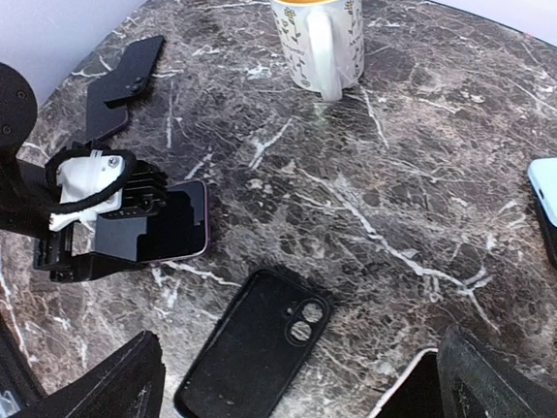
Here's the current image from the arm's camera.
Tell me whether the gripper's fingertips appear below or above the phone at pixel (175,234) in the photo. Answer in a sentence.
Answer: The gripper's fingertips appear below the phone at pixel (175,234) in the photo.
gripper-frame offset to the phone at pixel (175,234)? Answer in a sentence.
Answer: It's 4.7 inches to the left, 3.3 inches down and 7.4 inches forward in the gripper's frame.
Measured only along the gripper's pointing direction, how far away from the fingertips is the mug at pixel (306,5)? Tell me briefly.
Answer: The mug is 9.1 inches ahead.
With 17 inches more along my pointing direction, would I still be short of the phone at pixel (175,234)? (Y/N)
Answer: N.
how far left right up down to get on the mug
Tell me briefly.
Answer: Move 0.1 inches to the right and 4.6 inches up.
